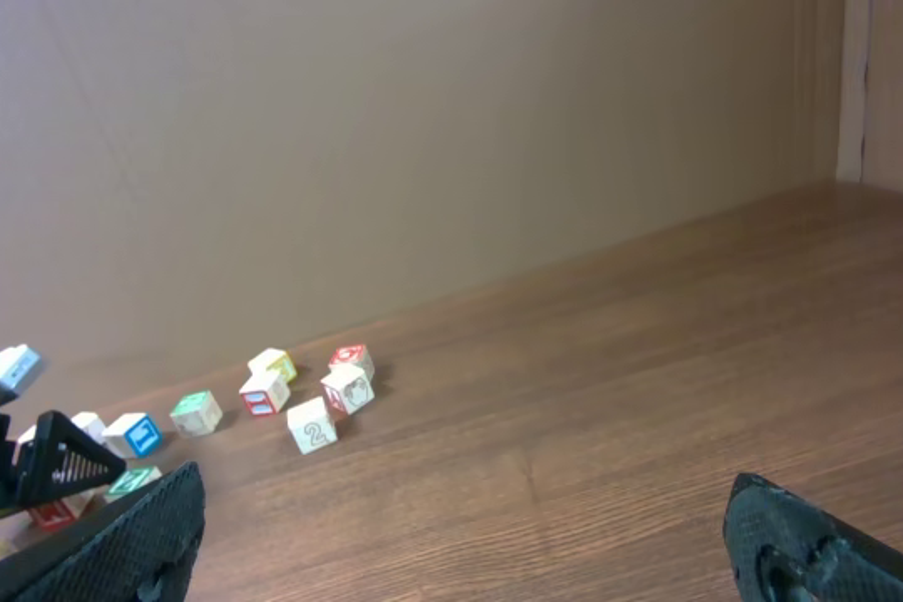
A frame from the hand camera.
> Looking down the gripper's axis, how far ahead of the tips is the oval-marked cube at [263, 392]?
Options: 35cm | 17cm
35cm
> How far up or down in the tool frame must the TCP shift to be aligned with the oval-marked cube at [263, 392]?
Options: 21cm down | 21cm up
21cm down
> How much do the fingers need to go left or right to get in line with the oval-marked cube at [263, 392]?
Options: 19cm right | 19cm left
19cm left
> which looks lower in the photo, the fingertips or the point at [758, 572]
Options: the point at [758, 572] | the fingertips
the point at [758, 572]
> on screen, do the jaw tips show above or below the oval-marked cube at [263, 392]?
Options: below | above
below
